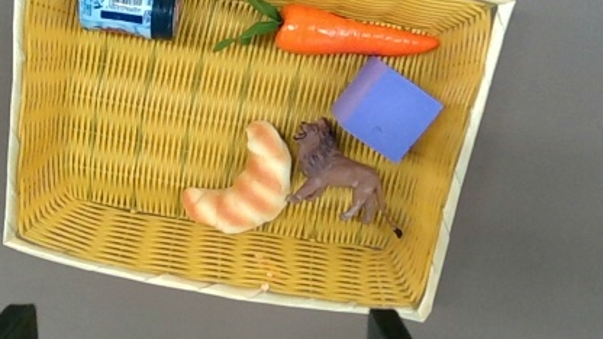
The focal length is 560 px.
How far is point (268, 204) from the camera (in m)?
0.503
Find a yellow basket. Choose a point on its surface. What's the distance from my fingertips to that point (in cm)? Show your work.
Where the fingertips would meet: pixel (208, 320), depth ≈ 16.4 cm
Yellow basket: pixel (123, 120), depth ≈ 53.3 cm
Forward = object depth - fingertip depth = 53.3 - 16.4 = 36.9 cm
Right of the fingertips ≈ -10.5 cm
Down from the fingertips ≈ -5.6 cm
Total distance = √(forward² + right² + down²) = √(36.9² + (-10.5)² + (-5.6)²) = 38.8 cm
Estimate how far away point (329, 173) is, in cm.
50.2
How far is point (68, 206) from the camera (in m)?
0.545
